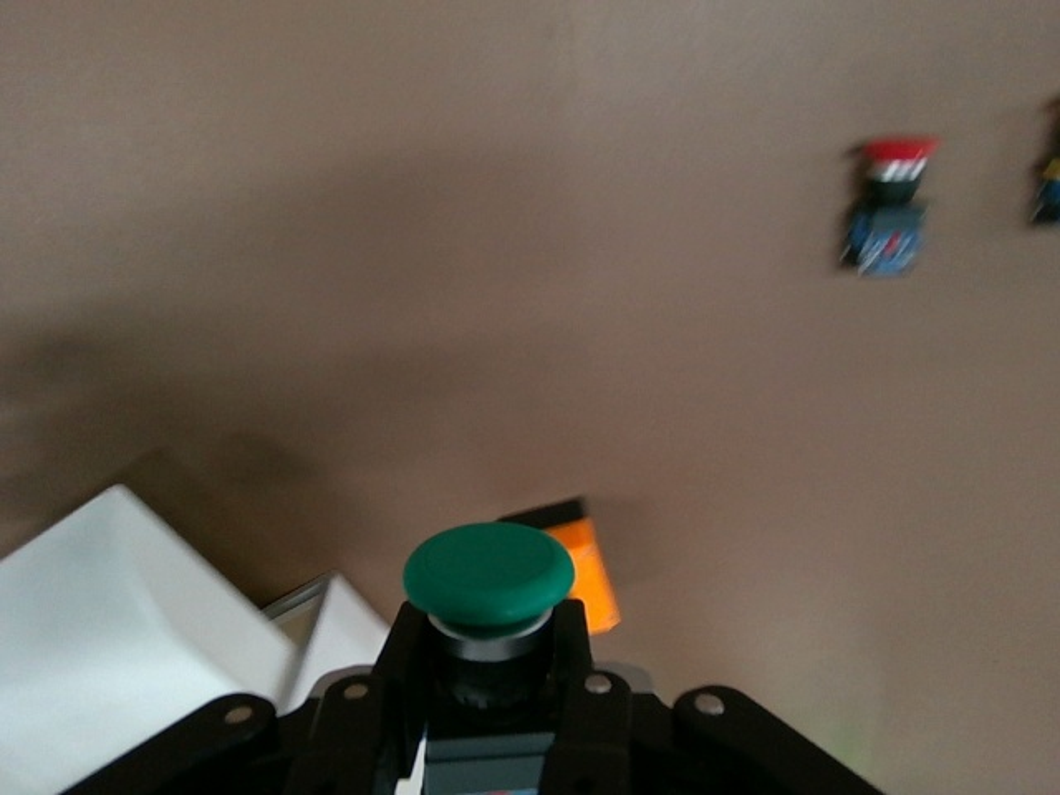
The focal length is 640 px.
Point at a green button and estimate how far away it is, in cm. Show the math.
Pixel: (494, 572)
Edges: (404, 574), (573, 574)
Size in the image = 573 − 404 = 169 px
True size ≈ 3.7 cm
Distance from the camera = focal length × true size ÷ size in the image = 640 × 3.7 ÷ 169 = 14.0 cm
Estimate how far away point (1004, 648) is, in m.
0.574
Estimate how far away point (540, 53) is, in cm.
36.5
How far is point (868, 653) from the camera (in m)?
0.573
